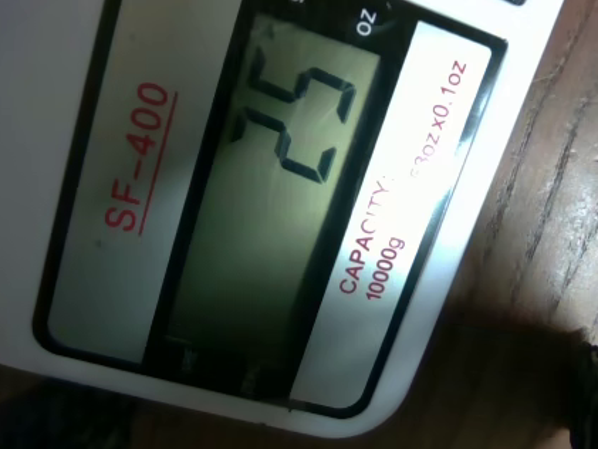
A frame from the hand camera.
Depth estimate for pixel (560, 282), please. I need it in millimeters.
87 millimetres
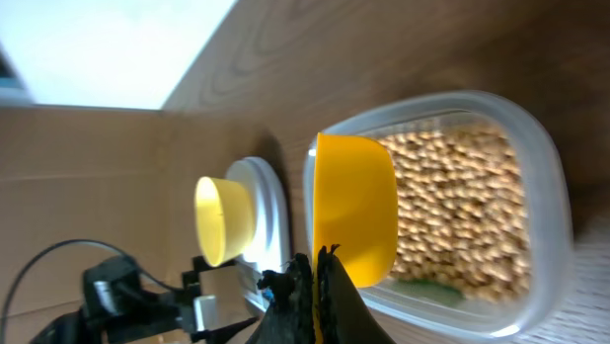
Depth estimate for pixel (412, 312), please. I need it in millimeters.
172 millimetres
